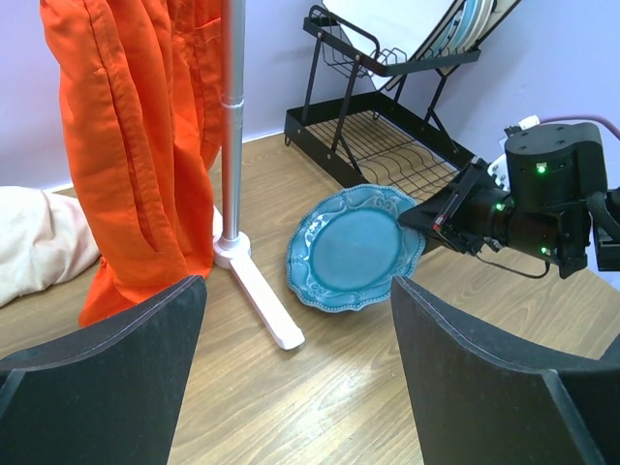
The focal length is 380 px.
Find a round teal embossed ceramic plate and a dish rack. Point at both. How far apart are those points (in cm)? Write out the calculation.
Round teal embossed ceramic plate: pixel (350, 244), depth ≈ 52.4 cm
Dish rack: pixel (362, 138), depth ≈ 86.6 cm
Offset in the image plane ≈ 24.5 cm
Depth offset = 86.6 - 52.4 = 34.2 cm
Straight-line distance = √(offset in the image plane² + depth offset²) = √(24.5² + 34.2²) = 42.1 cm
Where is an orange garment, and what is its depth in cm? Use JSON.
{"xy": [139, 60], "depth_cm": 22.6}
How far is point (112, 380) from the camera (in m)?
0.080
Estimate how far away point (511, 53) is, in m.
0.719
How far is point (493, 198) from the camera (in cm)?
39.8
